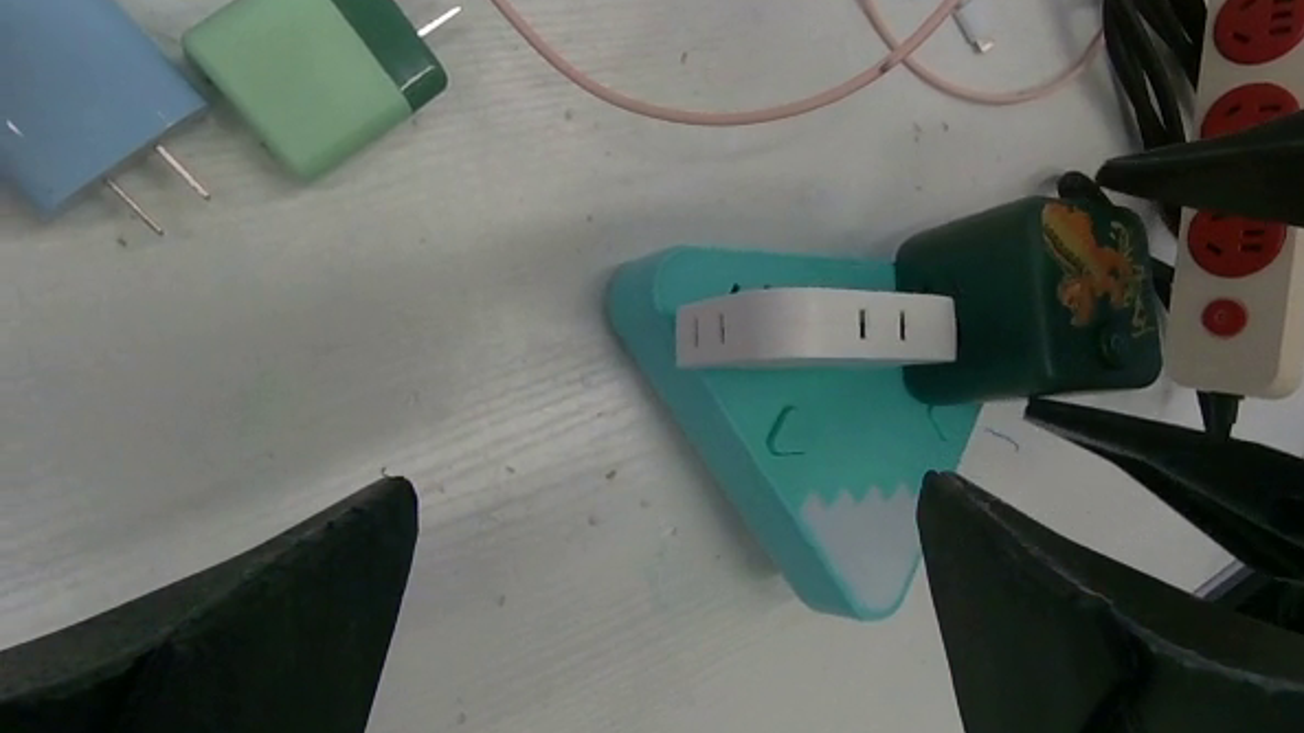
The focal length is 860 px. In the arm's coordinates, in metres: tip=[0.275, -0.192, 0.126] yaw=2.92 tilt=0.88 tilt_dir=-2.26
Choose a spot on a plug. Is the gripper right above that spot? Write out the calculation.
Plug: at (323, 66)
Going straight down, the gripper lands at: (491, 394)
Error right in the image ≈ -0.044 m
Error up in the image ≈ 0.083 m
Image right, in the arm's axes = (cos(yaw), sin(yaw)) = (cos(2.92), sin(2.92)) = (-0.976, 0.220)
Image up, in the arm's axes = (-sin(yaw), cos(yaw)) = (-0.220, -0.976)
Move = error right × image right + error up × image up = -0.044 × (-0.976, 0.220) + 0.083 × (-0.220, -0.976) = (0.025, -0.091) m
New position = tip + move = (0.275, -0.192) + (0.025, -0.091) = (0.300, -0.283) m
Distance to move = √(0.025² + (-0.091)²) = 0.094 m
Lined up (within 0.02 m)? 0.094 ≥ 0.02, so no
